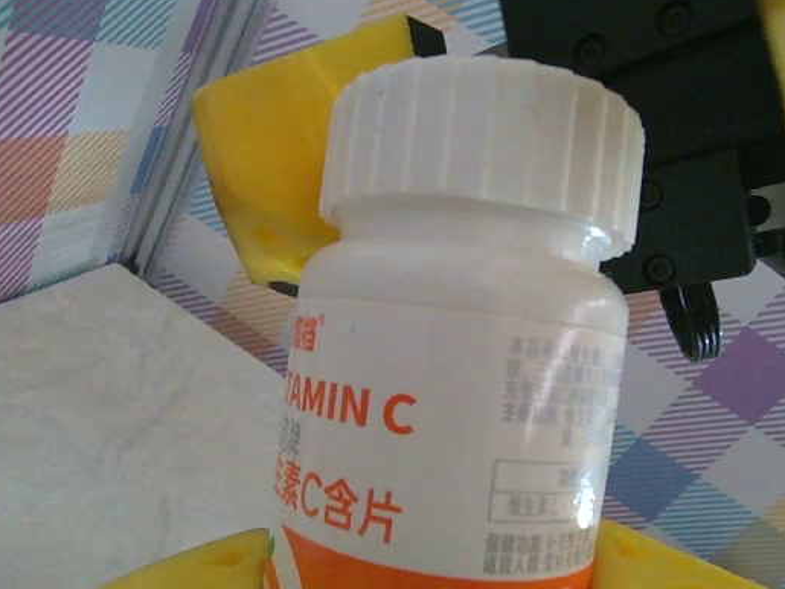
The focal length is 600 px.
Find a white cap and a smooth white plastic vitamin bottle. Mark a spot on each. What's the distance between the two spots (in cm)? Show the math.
White cap: pixel (485, 127), depth ≈ 6.6 cm
Smooth white plastic vitamin bottle: pixel (454, 371), depth ≈ 6.5 cm
Difference in the image plane ≈ 2.7 cm
Depth difference = 6.6 − 6.5 = 0.1 cm
Total distance = √(difference in the image plane² + depth difference²) = √(2.7² + 0.1²) = 2.7 cm
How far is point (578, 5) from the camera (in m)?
0.116
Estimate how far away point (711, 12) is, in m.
0.105
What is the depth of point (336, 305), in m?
0.070
